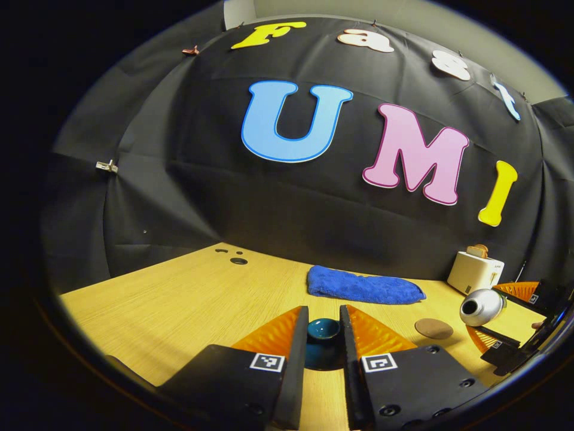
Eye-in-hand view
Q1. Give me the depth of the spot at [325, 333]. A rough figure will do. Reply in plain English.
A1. Seen from the camera, the spot at [325, 333] lies at a depth of 4 in.

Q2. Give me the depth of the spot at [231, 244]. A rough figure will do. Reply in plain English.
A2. Seen from the camera, the spot at [231, 244] lies at a depth of 27 in.

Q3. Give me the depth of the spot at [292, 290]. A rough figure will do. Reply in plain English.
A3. Seen from the camera, the spot at [292, 290] lies at a depth of 17 in.

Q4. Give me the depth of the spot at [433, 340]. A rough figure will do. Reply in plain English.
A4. Seen from the camera, the spot at [433, 340] lies at a depth of 8 in.

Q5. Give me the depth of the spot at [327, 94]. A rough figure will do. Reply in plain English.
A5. Seen from the camera, the spot at [327, 94] lies at a depth of 19 in.

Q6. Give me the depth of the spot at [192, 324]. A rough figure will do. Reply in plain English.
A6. Seen from the camera, the spot at [192, 324] lies at a depth of 9 in.

